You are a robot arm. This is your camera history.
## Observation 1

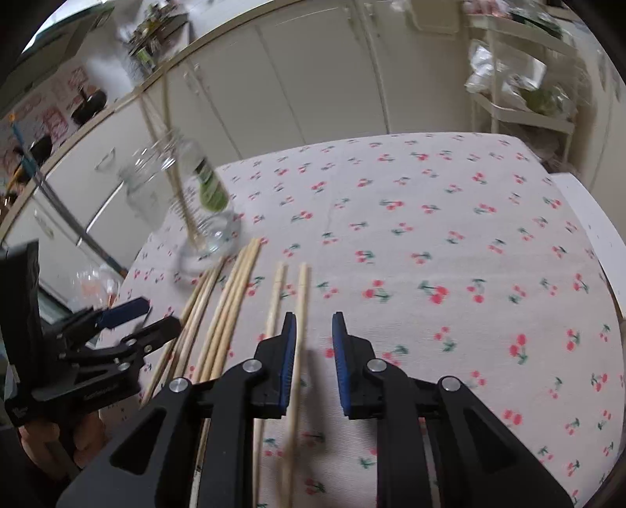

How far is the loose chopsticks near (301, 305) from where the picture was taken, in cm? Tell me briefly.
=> Roughly 15.9 centimeters.
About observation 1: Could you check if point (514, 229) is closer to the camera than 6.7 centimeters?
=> nope
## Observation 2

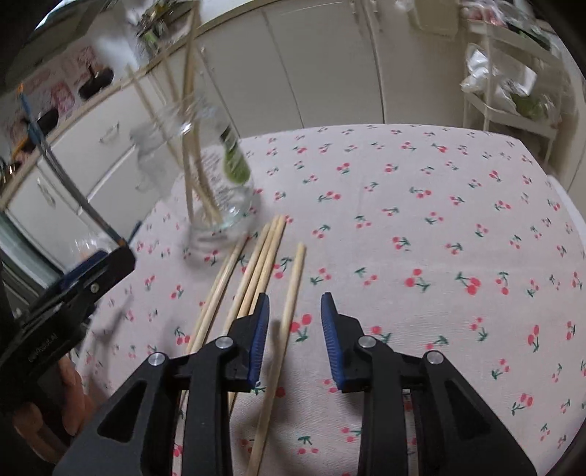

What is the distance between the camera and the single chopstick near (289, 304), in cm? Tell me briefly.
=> 14.1 centimeters.
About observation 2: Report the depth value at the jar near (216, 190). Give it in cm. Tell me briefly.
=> 16.3 centimeters, roughly.
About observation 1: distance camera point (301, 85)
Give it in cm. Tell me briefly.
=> Approximately 75.7 centimeters.
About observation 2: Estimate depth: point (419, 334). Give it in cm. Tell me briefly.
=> About 10.5 centimeters from the camera.
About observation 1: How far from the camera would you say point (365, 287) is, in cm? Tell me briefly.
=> Around 15.4 centimeters.
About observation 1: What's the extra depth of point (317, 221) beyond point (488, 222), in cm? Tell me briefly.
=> by 5.7 centimeters
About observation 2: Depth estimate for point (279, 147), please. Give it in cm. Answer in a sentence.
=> It's about 26.4 centimeters away.
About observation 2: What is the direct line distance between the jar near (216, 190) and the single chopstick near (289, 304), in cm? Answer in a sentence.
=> My estimate is 10.0 centimeters.
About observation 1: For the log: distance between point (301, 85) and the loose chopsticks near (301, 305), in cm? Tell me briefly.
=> Estimated: 93.8 centimeters.
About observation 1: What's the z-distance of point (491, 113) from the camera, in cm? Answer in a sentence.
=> Its depth is about 45.2 centimeters.
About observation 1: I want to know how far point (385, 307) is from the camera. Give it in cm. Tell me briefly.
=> About 14.1 centimeters.
